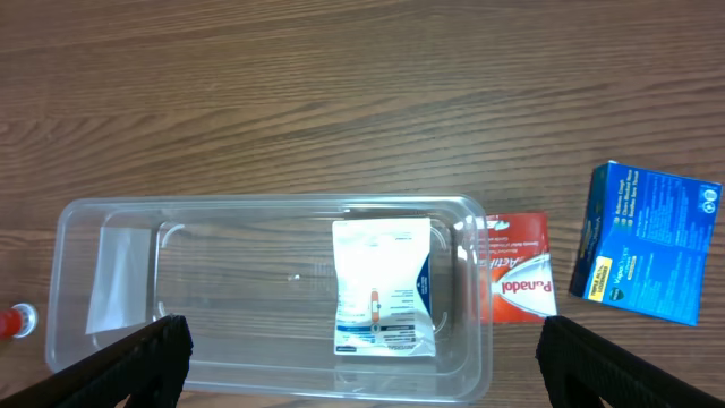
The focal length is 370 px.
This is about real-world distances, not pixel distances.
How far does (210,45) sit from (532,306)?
40.4 cm

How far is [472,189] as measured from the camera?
13.20 inches

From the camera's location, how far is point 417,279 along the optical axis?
0.960ft

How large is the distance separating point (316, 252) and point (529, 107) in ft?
0.784

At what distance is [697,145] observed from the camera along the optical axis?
31.1 centimetres

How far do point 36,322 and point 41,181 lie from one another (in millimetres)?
152

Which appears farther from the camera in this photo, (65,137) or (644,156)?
(65,137)

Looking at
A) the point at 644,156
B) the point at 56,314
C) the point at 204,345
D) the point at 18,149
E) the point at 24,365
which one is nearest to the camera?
the point at 56,314

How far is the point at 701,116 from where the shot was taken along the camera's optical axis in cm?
31.3

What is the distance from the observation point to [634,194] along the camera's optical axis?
28.5 centimetres

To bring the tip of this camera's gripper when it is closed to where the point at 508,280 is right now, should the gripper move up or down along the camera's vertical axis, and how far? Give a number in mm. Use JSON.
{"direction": "down", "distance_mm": 28}

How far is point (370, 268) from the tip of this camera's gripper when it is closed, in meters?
0.204

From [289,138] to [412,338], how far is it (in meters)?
0.219

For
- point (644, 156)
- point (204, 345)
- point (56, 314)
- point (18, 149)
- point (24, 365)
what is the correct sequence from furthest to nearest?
1. point (18, 149)
2. point (24, 365)
3. point (204, 345)
4. point (644, 156)
5. point (56, 314)

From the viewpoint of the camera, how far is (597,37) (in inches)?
13.12

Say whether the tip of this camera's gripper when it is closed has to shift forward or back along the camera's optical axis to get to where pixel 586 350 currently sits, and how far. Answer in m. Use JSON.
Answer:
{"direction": "back", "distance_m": 0.021}

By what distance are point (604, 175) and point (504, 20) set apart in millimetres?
171

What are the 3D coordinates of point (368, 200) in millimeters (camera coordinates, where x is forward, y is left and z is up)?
(305, -8, 2)

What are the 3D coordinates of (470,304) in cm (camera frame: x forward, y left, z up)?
(26.8, -8.1, -7.4)

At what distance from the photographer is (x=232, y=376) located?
12.54 inches

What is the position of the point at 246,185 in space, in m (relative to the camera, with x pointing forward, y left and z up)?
(0.370, 0.113, 0.017)

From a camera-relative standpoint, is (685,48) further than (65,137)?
No

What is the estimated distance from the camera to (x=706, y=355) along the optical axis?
0.963 ft

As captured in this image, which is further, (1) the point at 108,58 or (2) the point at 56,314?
(1) the point at 108,58

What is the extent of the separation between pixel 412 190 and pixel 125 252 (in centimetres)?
27.2

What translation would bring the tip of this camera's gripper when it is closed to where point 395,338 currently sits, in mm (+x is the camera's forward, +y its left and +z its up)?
(198, -29, -73)

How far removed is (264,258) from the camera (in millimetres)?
358
